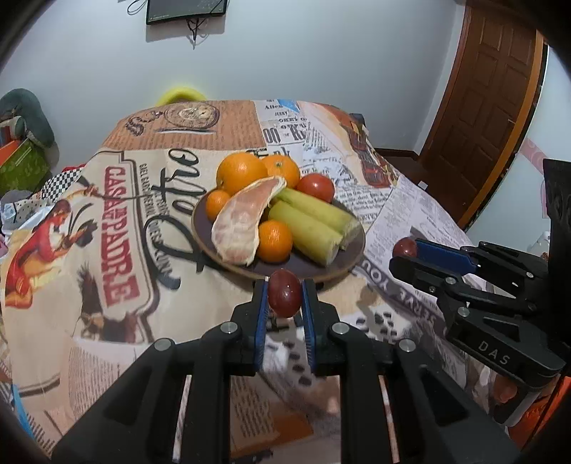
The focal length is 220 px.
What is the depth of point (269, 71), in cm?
99.7
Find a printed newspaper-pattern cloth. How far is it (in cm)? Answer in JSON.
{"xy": [117, 228], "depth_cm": 20.5}
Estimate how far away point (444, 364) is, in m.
0.162
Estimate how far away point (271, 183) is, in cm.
21.8
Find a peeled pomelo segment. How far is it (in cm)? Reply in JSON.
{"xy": [242, 221], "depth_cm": 18.8}
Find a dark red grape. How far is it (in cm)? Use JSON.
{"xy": [284, 293], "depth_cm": 10.9}
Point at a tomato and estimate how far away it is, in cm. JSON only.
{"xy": [316, 187], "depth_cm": 26.9}
